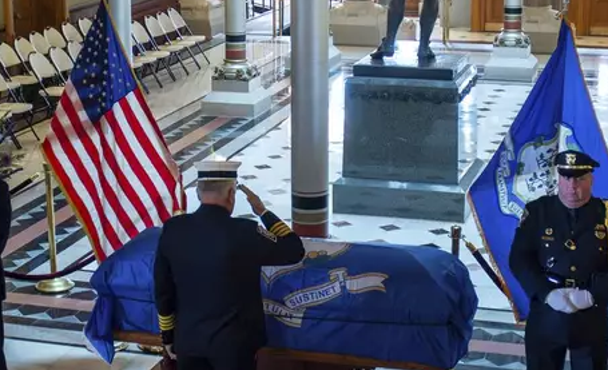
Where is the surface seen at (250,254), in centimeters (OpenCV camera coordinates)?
(-22, 29, 558)

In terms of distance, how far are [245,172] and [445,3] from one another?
8.34m

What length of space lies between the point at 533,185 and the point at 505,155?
218mm

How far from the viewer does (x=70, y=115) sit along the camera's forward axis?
7513mm

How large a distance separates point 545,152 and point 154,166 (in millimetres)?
2236

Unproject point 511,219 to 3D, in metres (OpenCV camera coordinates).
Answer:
(1.12, 0.19, 7.21)

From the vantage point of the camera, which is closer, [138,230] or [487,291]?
[138,230]

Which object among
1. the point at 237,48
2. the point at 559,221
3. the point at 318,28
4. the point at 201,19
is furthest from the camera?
the point at 201,19

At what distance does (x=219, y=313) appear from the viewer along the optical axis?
5.61 meters

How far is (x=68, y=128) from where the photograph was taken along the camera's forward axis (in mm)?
7522

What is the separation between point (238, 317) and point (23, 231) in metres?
5.68

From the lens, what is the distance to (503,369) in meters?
7.94

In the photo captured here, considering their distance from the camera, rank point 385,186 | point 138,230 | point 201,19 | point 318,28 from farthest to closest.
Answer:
point 201,19
point 385,186
point 318,28
point 138,230

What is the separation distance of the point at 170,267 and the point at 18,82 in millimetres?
9357

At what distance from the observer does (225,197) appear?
18.3ft

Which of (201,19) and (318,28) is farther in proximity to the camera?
(201,19)

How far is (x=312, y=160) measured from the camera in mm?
9341

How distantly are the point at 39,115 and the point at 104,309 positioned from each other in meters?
8.84

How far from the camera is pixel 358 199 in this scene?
1154 cm

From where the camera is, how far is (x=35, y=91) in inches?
604

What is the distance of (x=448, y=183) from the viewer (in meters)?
11.5

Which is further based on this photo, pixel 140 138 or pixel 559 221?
pixel 140 138

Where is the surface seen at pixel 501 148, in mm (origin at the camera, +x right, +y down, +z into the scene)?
(1060, -194, 7149)
